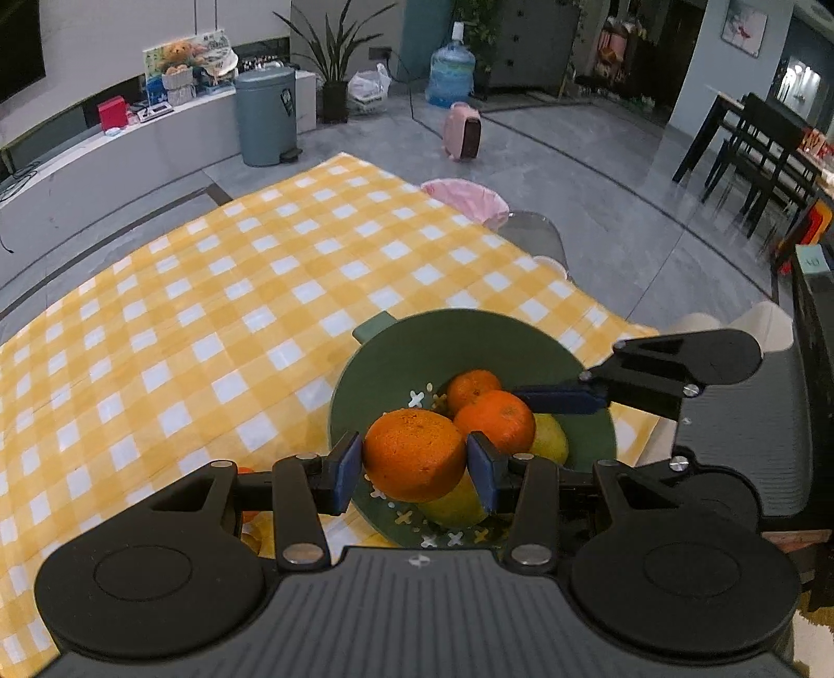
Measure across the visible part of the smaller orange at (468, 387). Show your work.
True size ≈ 4.4 cm
Opposite edges: (447, 400), (493, 373)
Size in the image = √((493 − 447)² + (400 − 373)²) = 53 px
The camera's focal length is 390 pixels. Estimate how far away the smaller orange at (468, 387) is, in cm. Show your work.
Depth = focal length × true size / size in the image = 390 × 4.4 / 53 = 32.4 cm
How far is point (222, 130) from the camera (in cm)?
133.4
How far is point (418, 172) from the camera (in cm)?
147.1
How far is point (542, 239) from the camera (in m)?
0.776
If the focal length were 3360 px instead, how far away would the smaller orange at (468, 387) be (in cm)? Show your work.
Depth = focal length × true size / size in the image = 3360 × 4.4 / 53 = 278.9 cm
